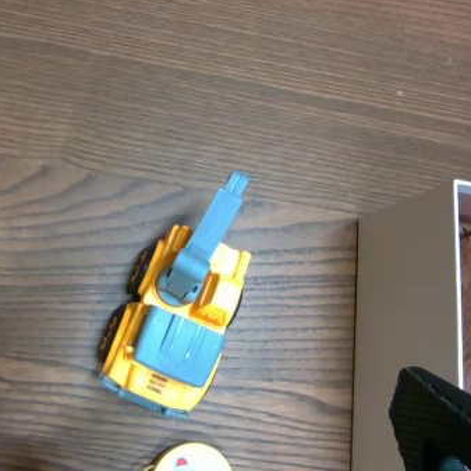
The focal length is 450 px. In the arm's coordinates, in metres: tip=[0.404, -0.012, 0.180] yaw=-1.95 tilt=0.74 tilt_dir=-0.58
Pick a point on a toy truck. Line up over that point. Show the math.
Toy truck: pixel (162, 344)
Going straight down, the gripper lands at: (120, 360)
Error right in the picture ≈ 0.017 m
Error up in the picture ≈ 0.008 m
Picture right, in the arm's axes = (cos(yaw), sin(yaw)) = (cos(-1.95), sin(-1.95)) = (-0.370, -0.929)
Picture up, in the arm's axes = (-sin(yaw), cos(yaw)) = (0.929, -0.370)
Move = error right · picture right + error up · picture up = 0.017 · (-0.370, -0.929) + 0.008 · (0.929, -0.370) = (0.001, -0.019) m
Goal = tip + move = (0.404, -0.012) + (0.001, -0.019) = (0.405, -0.031) m
Distance to move = √(0.001² + (-0.019)²) = 0.019 m
Lined up to begin with (within 0.02 m)? 0.019 < 0.02, so yes
